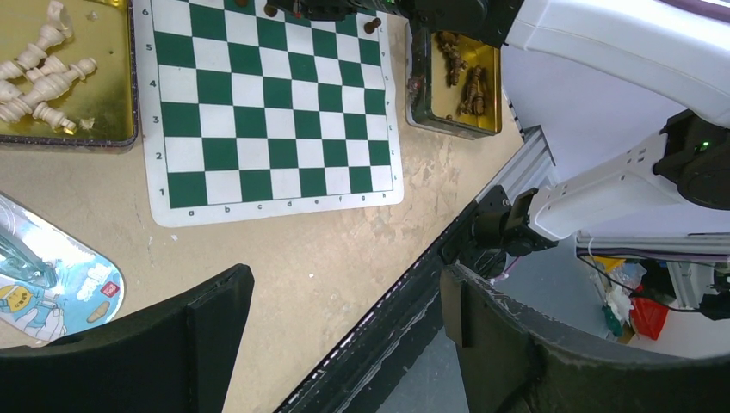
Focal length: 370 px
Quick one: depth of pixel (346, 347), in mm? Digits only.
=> 491
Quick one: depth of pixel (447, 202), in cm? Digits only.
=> 61.9
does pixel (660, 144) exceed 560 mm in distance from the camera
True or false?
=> False
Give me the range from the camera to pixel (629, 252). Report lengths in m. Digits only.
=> 0.777
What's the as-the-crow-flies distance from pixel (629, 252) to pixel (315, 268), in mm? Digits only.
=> 691
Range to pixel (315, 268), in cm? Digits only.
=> 47.3
